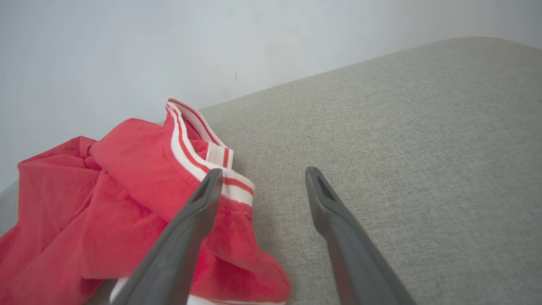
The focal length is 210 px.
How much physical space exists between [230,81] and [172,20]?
0.176 m

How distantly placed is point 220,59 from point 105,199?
448 mm

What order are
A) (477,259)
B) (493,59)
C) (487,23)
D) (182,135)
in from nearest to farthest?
(477,259) < (182,135) < (493,59) < (487,23)

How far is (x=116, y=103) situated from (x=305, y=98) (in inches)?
21.93

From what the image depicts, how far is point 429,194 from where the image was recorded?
137mm

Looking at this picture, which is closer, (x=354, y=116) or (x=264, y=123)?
(x=354, y=116)

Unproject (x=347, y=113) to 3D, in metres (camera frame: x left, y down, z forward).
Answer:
(-0.082, -0.060, 0.224)

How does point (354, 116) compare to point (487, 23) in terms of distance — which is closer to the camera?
point (354, 116)

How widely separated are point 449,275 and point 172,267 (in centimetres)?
13.2

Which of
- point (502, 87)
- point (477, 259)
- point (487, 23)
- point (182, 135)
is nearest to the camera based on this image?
point (477, 259)

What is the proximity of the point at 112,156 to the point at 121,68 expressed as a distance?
483mm

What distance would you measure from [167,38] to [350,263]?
58.1cm

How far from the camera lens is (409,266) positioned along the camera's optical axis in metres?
0.112

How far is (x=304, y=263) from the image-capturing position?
0.130 metres

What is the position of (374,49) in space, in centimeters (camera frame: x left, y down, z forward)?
(-23.9, -27.7, 47.3)

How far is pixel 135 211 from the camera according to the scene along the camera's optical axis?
147 millimetres

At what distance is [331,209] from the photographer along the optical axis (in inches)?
3.32

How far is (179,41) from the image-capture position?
47.0 centimetres

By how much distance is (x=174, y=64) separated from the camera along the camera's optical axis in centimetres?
50.1

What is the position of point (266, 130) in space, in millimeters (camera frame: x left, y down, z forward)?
(6, -45, 245)

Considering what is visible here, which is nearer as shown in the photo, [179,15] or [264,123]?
[264,123]

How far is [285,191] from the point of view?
0.172 m

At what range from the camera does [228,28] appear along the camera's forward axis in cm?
45.5
